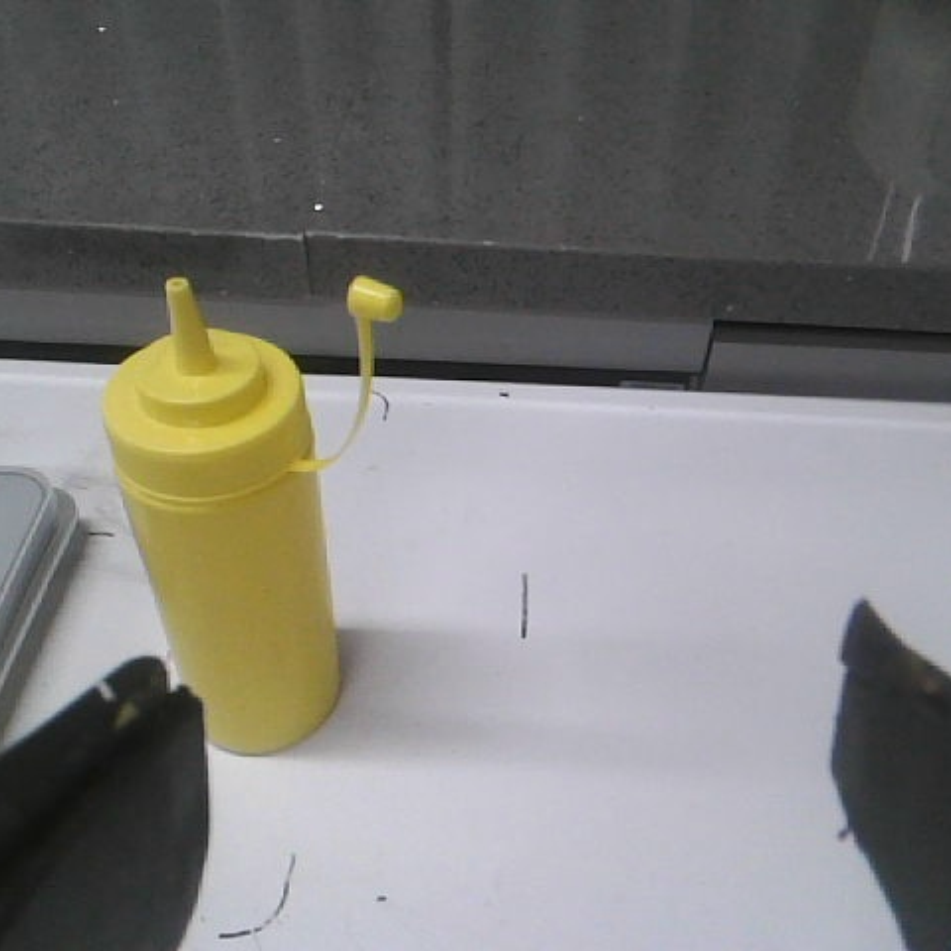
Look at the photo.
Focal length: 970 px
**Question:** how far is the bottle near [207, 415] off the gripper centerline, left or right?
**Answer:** 8.8cm to the left

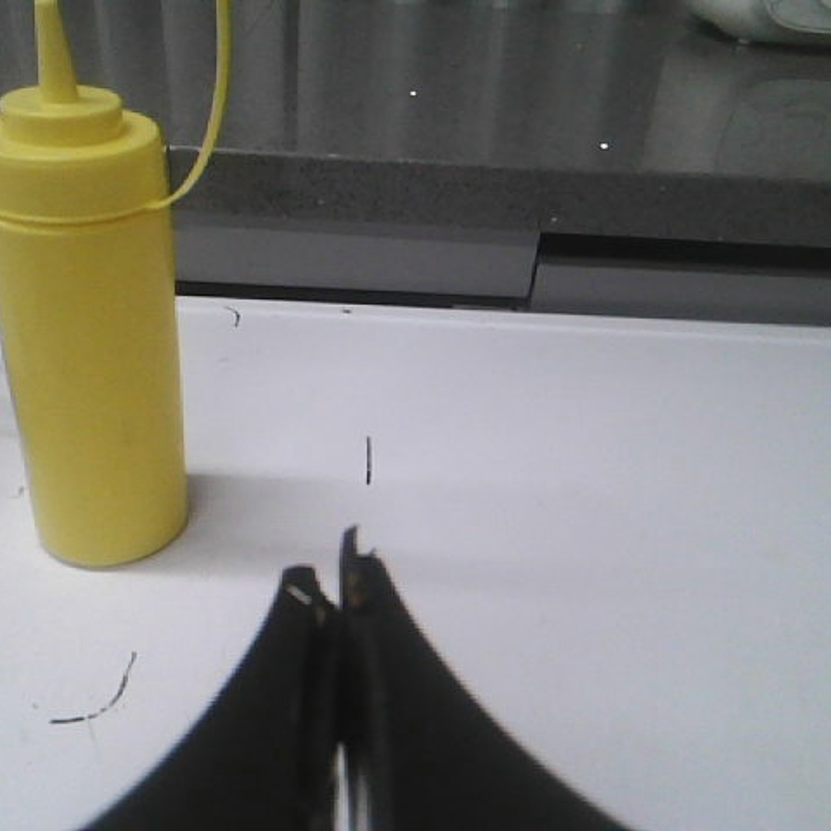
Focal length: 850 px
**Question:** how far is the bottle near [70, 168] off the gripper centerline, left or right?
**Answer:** 7.9cm to the left

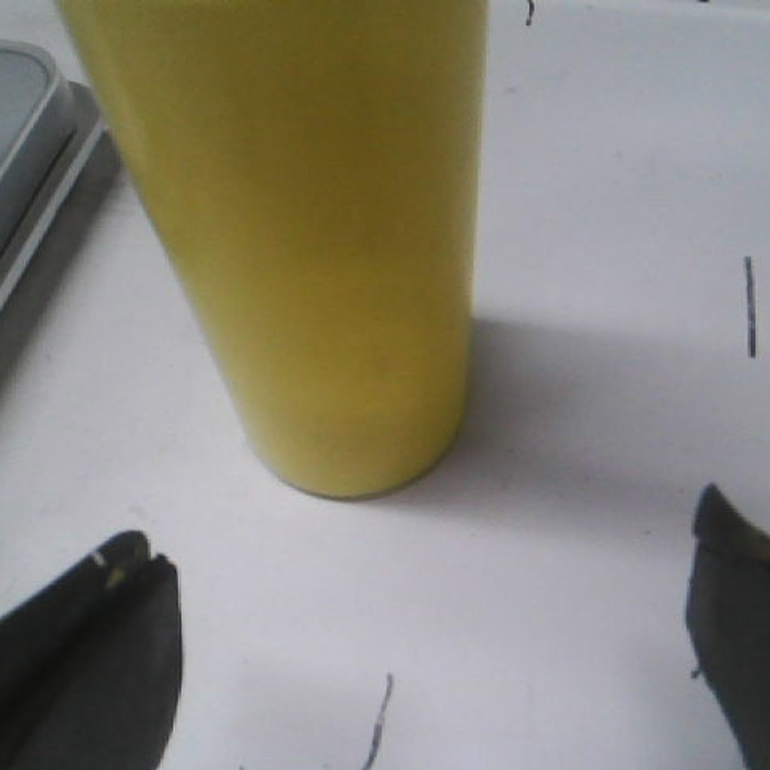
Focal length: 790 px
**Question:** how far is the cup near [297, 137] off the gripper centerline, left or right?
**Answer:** 1.9cm to the left

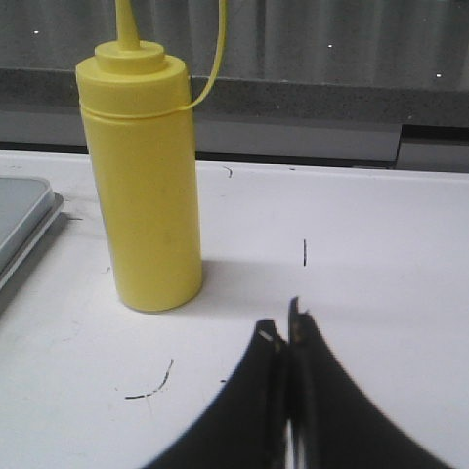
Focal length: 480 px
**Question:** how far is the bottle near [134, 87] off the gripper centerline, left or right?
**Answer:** 7.9cm to the left

